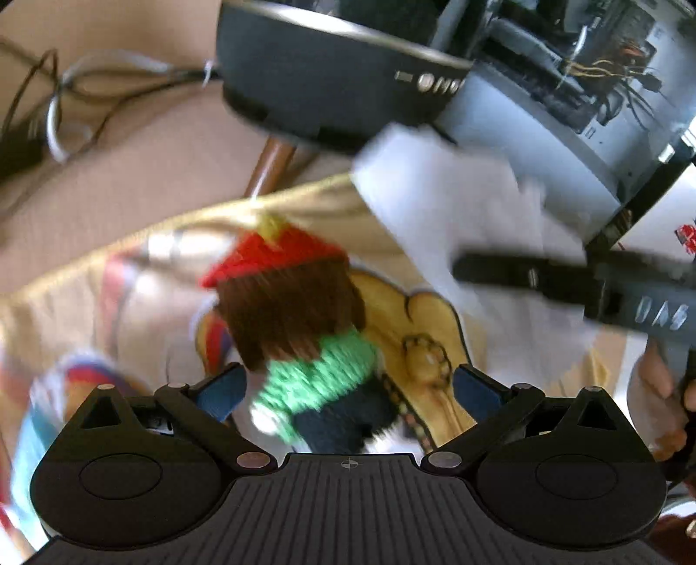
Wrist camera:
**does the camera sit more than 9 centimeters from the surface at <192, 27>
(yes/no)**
Yes

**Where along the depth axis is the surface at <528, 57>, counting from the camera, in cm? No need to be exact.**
Approx. 26 centimeters

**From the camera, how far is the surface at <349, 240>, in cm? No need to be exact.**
Approx. 24 centimeters

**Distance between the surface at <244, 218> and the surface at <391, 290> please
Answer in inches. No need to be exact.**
Approx. 5 inches

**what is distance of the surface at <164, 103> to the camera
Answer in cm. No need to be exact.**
Approx. 28 centimeters

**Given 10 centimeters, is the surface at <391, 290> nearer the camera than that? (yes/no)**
No

